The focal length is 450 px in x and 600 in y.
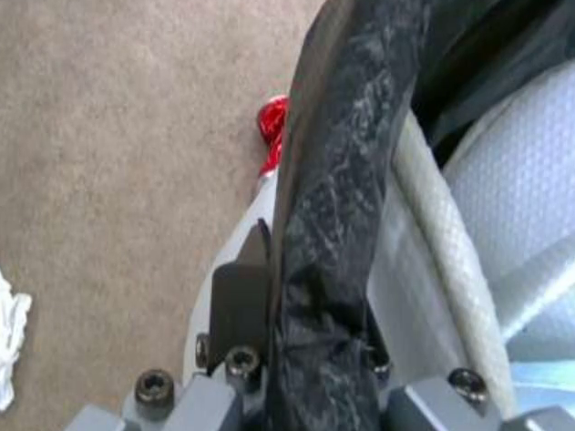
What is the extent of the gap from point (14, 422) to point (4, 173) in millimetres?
193

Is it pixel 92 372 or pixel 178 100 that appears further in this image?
pixel 178 100

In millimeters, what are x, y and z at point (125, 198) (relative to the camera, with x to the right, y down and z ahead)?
(-181, -15, 482)

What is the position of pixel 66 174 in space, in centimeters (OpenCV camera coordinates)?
(-24.0, -3.4, 46.3)

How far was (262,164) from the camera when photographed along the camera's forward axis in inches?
22.75

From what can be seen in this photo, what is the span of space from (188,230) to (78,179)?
126 millimetres

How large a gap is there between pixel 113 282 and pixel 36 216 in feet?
0.305

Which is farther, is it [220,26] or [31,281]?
[220,26]

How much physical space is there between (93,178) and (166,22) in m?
0.213

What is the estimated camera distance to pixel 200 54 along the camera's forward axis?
0.606m

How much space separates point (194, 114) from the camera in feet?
1.851

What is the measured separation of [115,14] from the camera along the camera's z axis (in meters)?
0.570

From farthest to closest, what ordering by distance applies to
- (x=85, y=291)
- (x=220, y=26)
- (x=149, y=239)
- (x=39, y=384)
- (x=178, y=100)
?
(x=220, y=26) → (x=178, y=100) → (x=149, y=239) → (x=85, y=291) → (x=39, y=384)

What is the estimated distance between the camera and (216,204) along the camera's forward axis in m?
0.529

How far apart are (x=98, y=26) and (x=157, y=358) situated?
1.077 feet

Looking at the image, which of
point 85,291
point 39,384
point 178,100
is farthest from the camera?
point 178,100

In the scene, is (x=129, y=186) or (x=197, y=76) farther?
(x=197, y=76)

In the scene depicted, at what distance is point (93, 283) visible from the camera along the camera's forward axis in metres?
0.432

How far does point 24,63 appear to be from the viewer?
1.605ft

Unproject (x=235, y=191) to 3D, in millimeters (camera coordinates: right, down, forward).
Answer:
(-65, -21, 547)

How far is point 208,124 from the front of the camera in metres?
0.568

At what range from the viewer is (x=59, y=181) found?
1.496 ft

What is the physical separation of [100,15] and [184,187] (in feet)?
0.681
